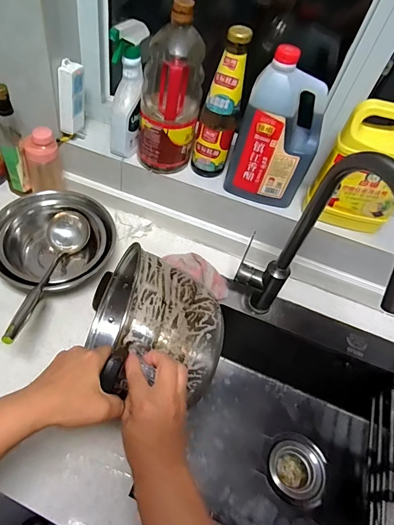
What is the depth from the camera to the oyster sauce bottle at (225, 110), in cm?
66.0
